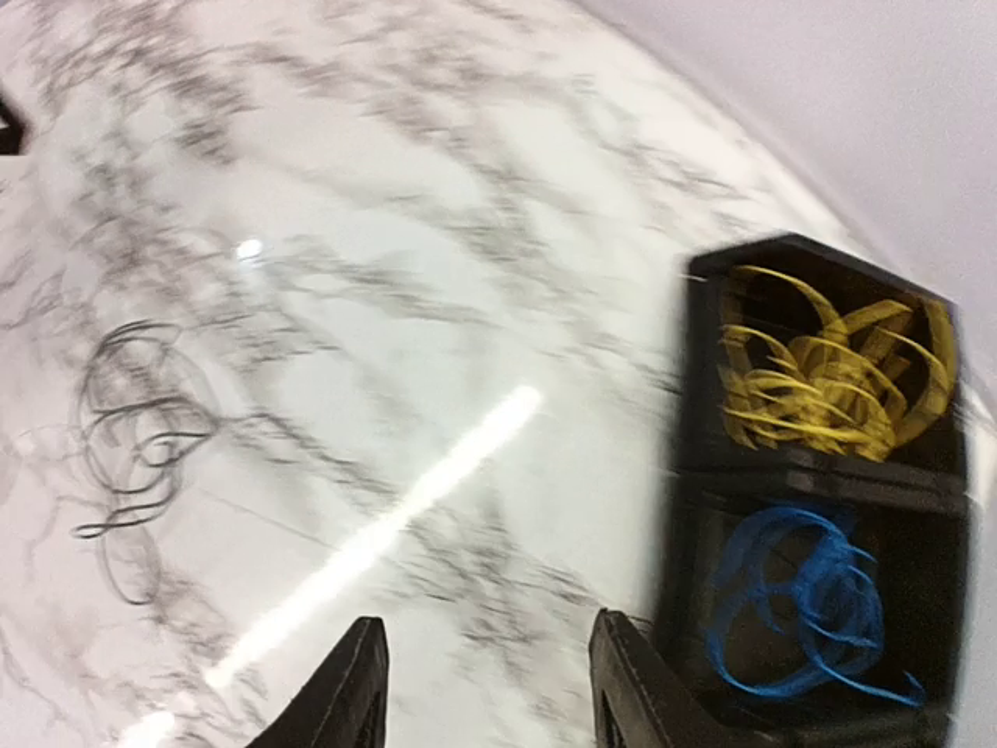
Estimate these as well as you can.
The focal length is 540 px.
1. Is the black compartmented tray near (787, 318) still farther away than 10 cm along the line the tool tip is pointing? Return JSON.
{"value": true}
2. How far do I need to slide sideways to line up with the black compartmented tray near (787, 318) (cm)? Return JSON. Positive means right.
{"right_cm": 18.6}
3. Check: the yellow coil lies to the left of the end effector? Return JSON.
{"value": false}
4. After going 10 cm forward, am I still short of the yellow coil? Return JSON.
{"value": true}
